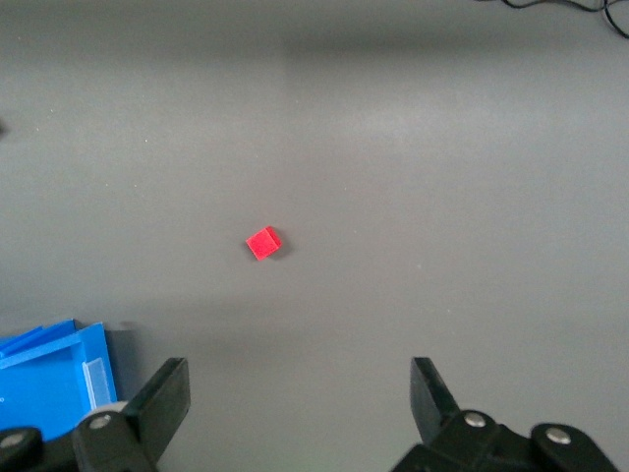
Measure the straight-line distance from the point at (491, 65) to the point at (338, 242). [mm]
343 millimeters
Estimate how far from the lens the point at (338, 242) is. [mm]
588 millimeters.
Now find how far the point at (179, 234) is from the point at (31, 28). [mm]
Close to 370 millimeters.
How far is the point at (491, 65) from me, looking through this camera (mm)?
Its depth is about 550 millimeters.
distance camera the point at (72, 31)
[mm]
557 millimeters from the camera.
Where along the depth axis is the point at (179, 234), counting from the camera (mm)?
Its depth is about 591 millimeters.
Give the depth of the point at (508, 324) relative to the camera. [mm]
That's 599 millimeters.
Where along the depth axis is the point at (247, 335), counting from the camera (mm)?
Estimated at 610 millimeters.
